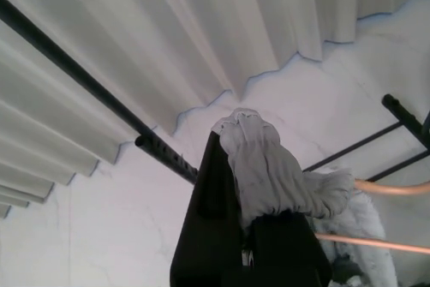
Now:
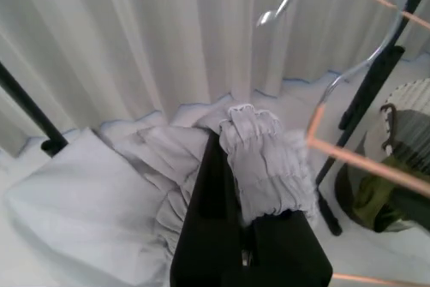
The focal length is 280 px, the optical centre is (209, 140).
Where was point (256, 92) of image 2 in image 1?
[328, 43]
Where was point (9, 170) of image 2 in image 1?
[112, 176]
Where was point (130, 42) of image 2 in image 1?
[186, 29]
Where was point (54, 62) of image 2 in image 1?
[124, 69]
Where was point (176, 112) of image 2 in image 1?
[245, 87]
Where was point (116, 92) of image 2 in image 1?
[184, 82]
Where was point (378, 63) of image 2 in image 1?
out of view
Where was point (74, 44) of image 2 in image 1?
[137, 46]
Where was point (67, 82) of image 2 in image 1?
[139, 85]
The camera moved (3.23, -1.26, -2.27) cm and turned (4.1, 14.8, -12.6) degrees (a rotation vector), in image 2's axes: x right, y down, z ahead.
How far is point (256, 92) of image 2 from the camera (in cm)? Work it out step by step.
In image 1: (328, 43)
Lens distortion: small
Corrected for the turn = (328, 43) rotated by (-4.1, -14.8, 12.6) degrees = (263, 89)
Disparity in x = 263 − 256 = 7 px, too small to triangulate
Estimated depth ≈ 155.4 cm
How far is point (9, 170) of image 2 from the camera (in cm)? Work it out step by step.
In image 1: (112, 176)
Lens distortion: small
Corrected for the turn = (112, 176) rotated by (-4.1, -14.8, 12.6) degrees = (11, 169)
Disparity in x = 11 − 9 = 2 px, too small to triangulate
Estimated depth ≈ 134.8 cm
